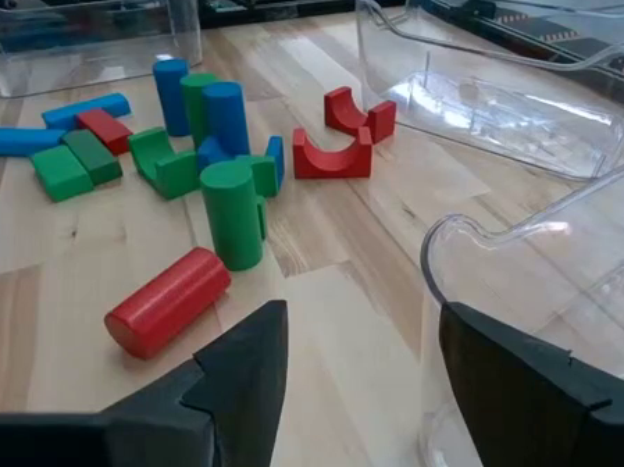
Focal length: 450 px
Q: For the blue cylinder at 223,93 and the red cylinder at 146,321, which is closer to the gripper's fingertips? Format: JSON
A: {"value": "red cylinder"}
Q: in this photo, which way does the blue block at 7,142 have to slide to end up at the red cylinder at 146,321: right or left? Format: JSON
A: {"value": "right"}
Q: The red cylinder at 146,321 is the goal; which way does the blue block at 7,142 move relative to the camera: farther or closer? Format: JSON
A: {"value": "closer"}
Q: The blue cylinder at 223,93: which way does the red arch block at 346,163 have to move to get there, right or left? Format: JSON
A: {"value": "left"}
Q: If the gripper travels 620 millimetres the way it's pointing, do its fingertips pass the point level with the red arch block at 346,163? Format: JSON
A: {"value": true}
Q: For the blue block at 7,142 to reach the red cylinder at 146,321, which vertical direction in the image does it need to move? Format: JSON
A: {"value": "down"}
